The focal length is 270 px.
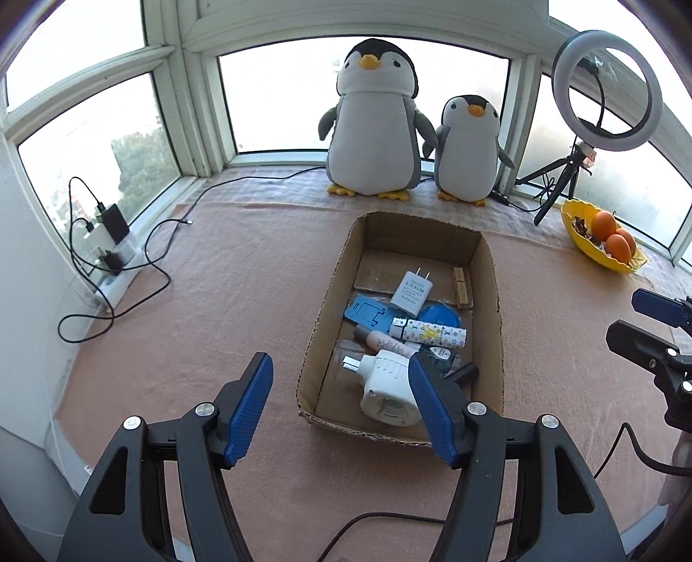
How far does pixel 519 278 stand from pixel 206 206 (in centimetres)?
59.6

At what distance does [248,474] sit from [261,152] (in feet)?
2.216

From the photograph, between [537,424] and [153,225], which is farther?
[153,225]

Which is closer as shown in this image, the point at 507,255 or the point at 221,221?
the point at 507,255

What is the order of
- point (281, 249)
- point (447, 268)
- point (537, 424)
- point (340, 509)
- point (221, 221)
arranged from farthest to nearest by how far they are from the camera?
point (221, 221) → point (281, 249) → point (447, 268) → point (340, 509) → point (537, 424)

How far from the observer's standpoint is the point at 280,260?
37.7 cm

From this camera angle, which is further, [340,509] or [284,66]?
[284,66]

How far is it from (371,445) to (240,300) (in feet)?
0.779

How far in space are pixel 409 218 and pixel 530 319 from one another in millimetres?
217

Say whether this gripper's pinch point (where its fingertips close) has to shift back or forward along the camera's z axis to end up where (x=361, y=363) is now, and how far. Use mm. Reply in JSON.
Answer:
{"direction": "forward", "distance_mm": 95}

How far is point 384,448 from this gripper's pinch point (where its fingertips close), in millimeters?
149

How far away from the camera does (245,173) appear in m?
0.573

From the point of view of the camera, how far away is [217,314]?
0.320 metres

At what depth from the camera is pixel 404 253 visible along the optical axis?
1.216 feet

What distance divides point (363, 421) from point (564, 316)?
12.90 inches

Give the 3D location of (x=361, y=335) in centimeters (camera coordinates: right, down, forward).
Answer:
(2.1, 4.9, 28.0)

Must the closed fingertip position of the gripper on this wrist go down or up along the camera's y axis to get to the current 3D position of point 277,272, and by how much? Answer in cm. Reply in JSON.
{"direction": "up", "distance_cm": 5.8}

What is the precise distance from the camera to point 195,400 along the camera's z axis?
9.71 inches

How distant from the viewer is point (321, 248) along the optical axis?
0.389 metres

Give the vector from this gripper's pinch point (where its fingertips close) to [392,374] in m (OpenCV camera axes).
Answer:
(0.041, 0.033, 0.072)

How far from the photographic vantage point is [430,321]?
0.932 feet

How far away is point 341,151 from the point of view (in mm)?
431

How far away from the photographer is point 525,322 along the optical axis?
294mm

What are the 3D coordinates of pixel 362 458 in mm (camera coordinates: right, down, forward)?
(19, 157, 212)

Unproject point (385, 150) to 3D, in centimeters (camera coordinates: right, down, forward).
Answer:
(7.5, -23.9, 41.3)

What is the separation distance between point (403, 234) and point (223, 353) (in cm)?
27.6

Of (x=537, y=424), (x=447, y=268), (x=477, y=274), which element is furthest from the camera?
(x=447, y=268)
